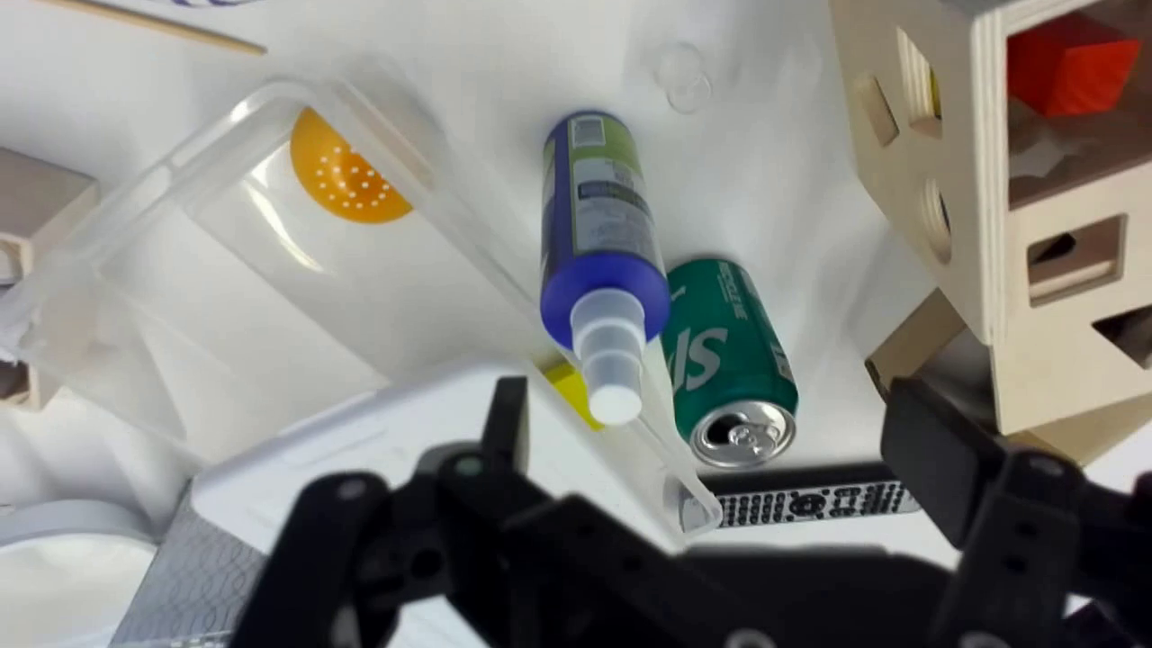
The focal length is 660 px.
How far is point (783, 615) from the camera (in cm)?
8.4
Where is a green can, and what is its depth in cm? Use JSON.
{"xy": [733, 383], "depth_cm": 32.2}
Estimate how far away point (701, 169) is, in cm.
36.6
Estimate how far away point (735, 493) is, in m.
0.54
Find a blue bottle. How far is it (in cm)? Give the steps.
Pixel: (606, 302)
Opposite edges: (542, 266), (663, 270)
Size in pixels = sqrt((663 - 542)**2 + (270 - 266)**2) = 121 px
Actual size ~ 4.6 cm
Distance = focal length * actual size / size in pixels = 660 * 4.6 / 121 = 25.1 cm
